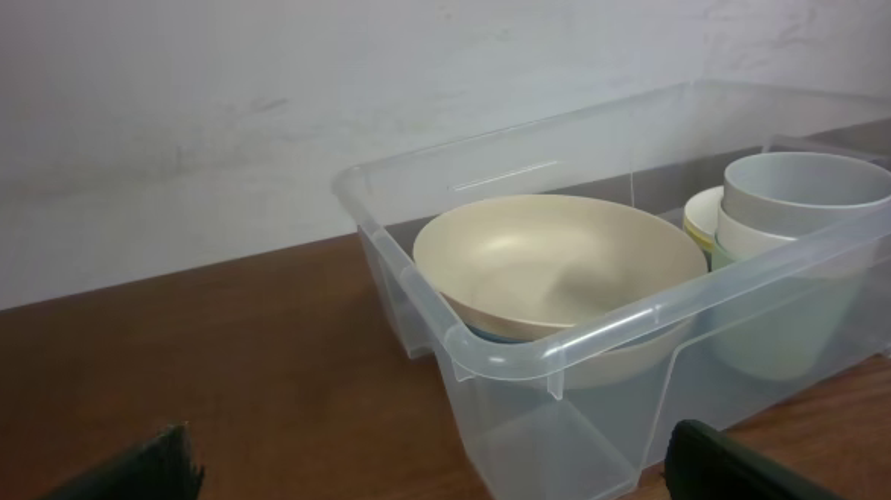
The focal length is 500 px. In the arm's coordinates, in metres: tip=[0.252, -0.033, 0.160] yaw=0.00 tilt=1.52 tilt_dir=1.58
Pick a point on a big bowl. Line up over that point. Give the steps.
Big bowl: pixel (549, 266)
Spot straight below the gripper: below the picture
Offset right in the picture ≈ 0.077 m
Offset up in the picture ≈ 0.306 m
Picture right, in the arm's axes = (cos(yaw), sin(yaw)) = (cos(0.00), sin(0.00)) = (1.000, 0.000)
Picture up, in the arm's axes = (-sin(yaw), cos(yaw)) = (0.000, 1.000)
Move = offset right * picture right + offset up * picture up = 0.077 * (1.000, 0.000) + 0.306 * (0.000, 1.000) = (0.077, 0.306) m
Goal = tip + move = (0.252, -0.033) + (0.077, 0.306) = (0.329, 0.273) m
Length of the move = sqrt(0.077^2 + 0.306^2) = 0.316 m
Lined up already (within 0.02 m)? 0.316 >= 0.02, so no
